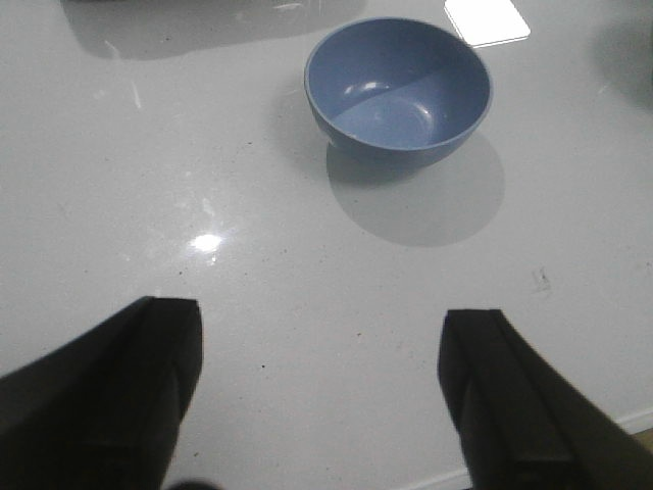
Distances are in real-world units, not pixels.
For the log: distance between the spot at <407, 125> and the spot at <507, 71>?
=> Approx. 11.5 centimeters.
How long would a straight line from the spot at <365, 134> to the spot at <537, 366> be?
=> Approx. 33.1 centimeters.
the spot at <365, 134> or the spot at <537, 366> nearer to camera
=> The spot at <537, 366>.
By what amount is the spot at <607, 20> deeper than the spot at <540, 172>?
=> Approx. 9.7 centimeters.
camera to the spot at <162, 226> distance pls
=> Approx. 35.8 centimeters.
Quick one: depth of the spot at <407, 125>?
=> Approx. 41.2 centimeters.
